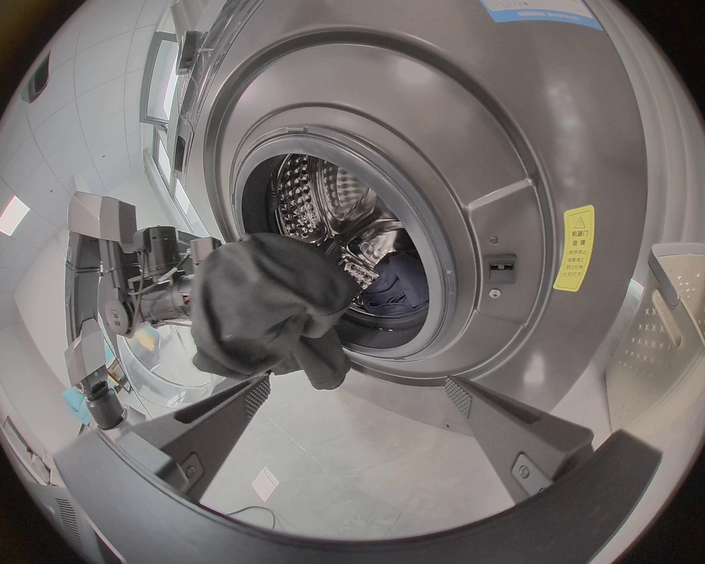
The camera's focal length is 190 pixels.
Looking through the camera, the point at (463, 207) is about 0.10 m away.
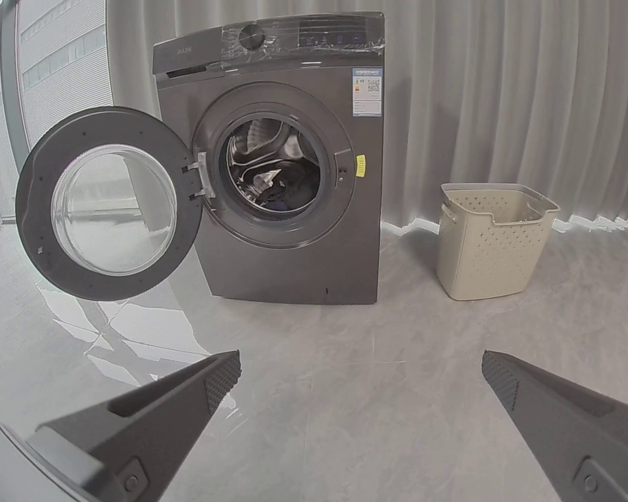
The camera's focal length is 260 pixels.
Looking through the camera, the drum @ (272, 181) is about 0.89 m away.
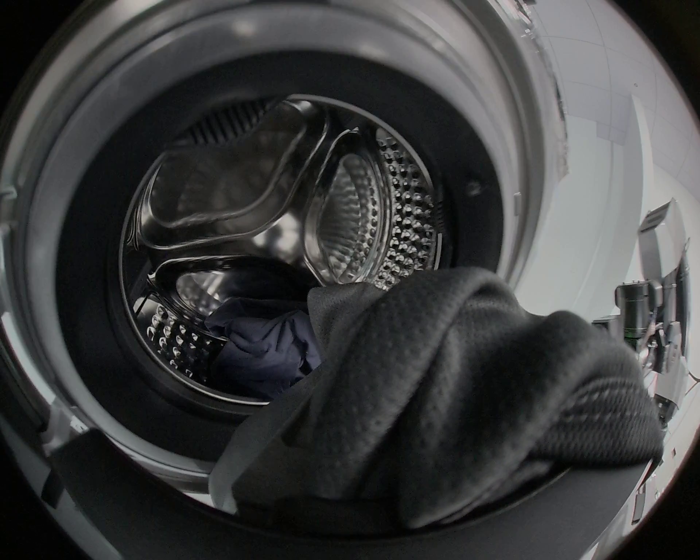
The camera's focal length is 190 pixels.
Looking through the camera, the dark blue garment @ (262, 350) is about 0.24 m away.
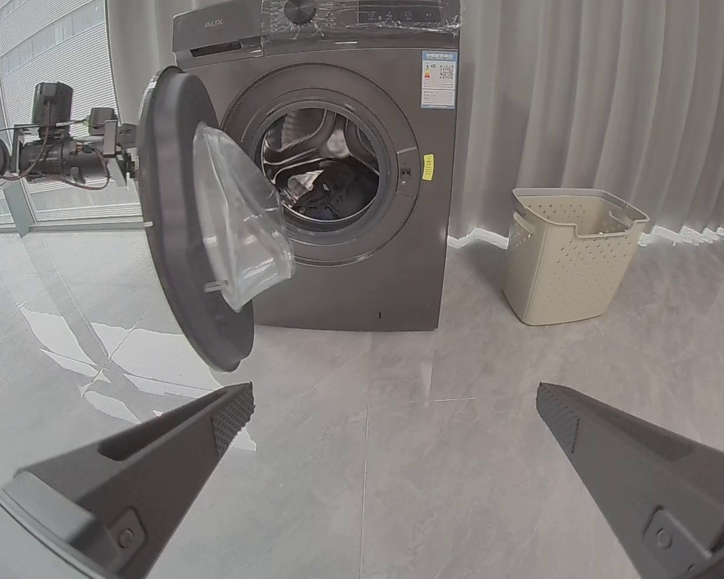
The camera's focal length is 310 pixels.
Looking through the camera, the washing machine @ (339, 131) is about 0.79 m away.
